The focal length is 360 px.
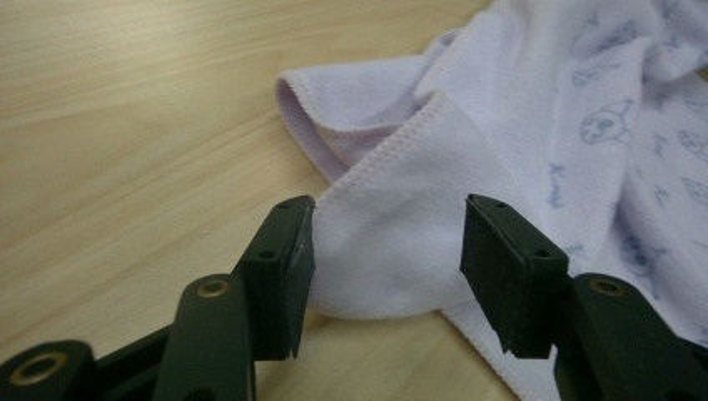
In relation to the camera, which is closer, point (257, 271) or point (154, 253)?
point (257, 271)

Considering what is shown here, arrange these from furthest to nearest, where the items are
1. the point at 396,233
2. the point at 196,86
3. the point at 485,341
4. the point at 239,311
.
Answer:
the point at 196,86 → the point at 485,341 → the point at 396,233 → the point at 239,311

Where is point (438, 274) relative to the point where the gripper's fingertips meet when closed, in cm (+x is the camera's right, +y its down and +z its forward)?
(1.7, 1.6, 0.1)

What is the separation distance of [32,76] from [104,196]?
6.6 centimetres

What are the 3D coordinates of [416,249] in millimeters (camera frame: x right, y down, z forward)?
(19, 15, 112)

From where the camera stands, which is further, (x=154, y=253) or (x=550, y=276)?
(x=154, y=253)

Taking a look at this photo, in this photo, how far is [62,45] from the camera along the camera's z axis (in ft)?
0.515

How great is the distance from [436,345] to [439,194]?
0.057 metres

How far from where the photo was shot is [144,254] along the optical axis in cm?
12.3

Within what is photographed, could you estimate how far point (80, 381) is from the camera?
0.052 metres

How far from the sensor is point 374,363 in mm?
124

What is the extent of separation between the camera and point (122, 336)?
109 mm

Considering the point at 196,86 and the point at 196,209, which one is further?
the point at 196,86

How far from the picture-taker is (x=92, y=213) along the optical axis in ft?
0.411

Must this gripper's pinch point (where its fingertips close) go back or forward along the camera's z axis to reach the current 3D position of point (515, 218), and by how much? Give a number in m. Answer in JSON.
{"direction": "back", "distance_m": 0.028}

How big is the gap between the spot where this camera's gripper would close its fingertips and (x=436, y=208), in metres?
0.018

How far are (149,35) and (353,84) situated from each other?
0.102m

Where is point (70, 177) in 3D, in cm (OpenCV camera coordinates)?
(-10.2, -0.8, 12.9)

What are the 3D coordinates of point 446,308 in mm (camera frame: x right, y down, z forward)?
(34, 40, 134)

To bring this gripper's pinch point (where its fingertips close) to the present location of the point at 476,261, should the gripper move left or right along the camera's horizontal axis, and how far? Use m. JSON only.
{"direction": "right", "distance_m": 0.021}

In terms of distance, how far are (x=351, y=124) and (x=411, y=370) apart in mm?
100

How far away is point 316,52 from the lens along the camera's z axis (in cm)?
19.9

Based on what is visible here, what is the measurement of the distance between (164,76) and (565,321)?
17.7cm

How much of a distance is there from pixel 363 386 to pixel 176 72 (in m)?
0.155

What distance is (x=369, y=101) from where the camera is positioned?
0.166 meters

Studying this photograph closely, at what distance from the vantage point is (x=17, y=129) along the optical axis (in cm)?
13.3

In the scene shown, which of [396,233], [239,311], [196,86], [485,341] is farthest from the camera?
[196,86]
